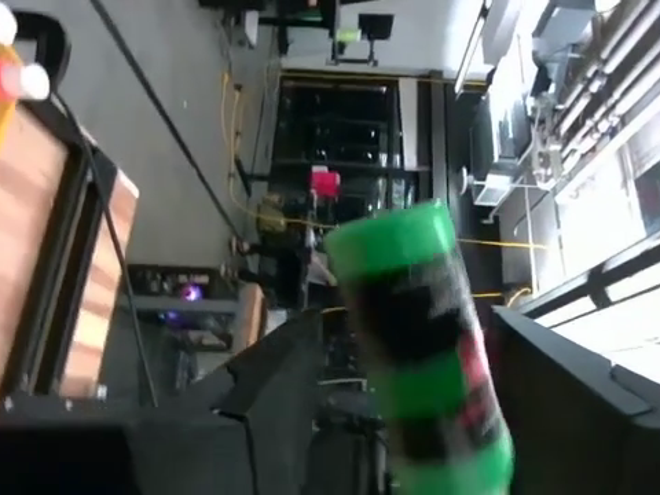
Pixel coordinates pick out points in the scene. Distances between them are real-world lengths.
**Question:** distance between point <205, 260> and point <213, 48>?
**Answer:** 1.78m.

**Question:** What depth would a depth sensor at the camera report for point <213, 48>?
**Answer:** 3.84m.

**Question:** How far away does point <494, 70> sit from the point where this was shot?
**Answer:** 4.75m.

**Question:** How far away from the viewer does point <204, 29> sit?
**Answer:** 3.60m.

**Question:** how far behind point <226, 294>, depth-wise, is point <458, 58>?
**Answer:** 2.36m.

**Question:** Say whether point <103, 112> is located less than 1m from the camera that shot this.
**Answer:** No.

**Question:** What's the as-the-crow-flies distance from point <458, 58> to point <204, 29>?
**Answer:** 2.84m.

**Question:** Depth estimate for point <205, 260>, please.
**Answer:** 3.86m.

